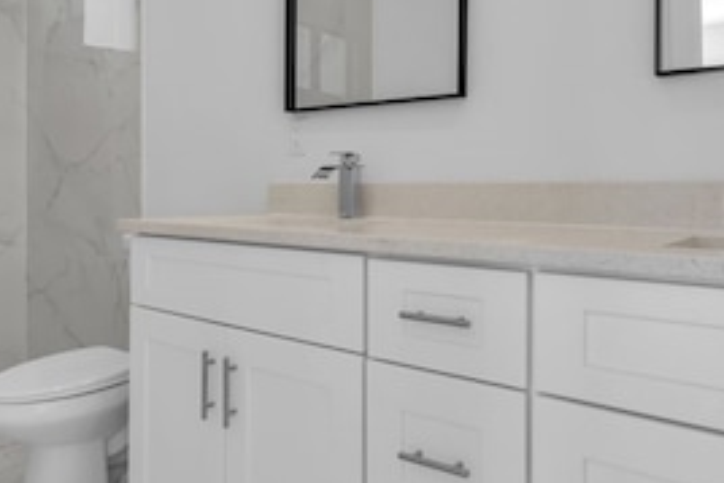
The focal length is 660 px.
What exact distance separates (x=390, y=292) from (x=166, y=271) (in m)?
0.66

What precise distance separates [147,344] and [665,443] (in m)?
1.18

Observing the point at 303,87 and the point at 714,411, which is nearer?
the point at 714,411

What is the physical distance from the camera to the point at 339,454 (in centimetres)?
127

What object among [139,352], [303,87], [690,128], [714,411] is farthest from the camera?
[303,87]

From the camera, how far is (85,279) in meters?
2.75

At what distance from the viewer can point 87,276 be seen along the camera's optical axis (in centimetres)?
274

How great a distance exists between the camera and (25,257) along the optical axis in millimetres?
3050

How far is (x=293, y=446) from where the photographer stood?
134 cm

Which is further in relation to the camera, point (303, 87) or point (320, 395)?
point (303, 87)

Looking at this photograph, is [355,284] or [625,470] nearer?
[625,470]

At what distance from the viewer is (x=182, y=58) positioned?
2311mm

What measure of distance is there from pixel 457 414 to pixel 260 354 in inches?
18.1

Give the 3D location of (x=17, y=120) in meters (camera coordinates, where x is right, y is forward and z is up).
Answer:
(-1.63, 2.97, 0.58)

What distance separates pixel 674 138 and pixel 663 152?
1.4 inches

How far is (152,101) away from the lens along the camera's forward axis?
2431mm

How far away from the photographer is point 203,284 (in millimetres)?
1494

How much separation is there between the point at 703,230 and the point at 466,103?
621 millimetres

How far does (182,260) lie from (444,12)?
916 millimetres

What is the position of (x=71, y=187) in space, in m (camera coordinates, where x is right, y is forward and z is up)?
(-1.28, 2.80, 0.25)

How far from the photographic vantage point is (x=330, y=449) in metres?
1.28

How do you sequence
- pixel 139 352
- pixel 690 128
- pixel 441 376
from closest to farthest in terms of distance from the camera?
1. pixel 441 376
2. pixel 690 128
3. pixel 139 352

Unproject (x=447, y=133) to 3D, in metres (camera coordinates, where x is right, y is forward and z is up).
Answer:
(0.21, 1.72, 0.29)
